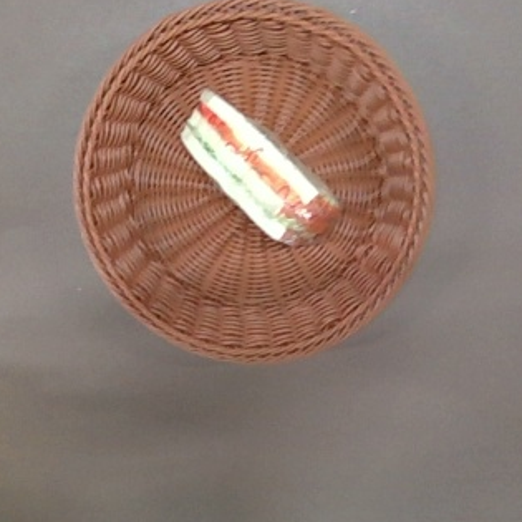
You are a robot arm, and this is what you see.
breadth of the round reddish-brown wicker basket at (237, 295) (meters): 0.289
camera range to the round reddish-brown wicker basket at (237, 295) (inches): 23.4
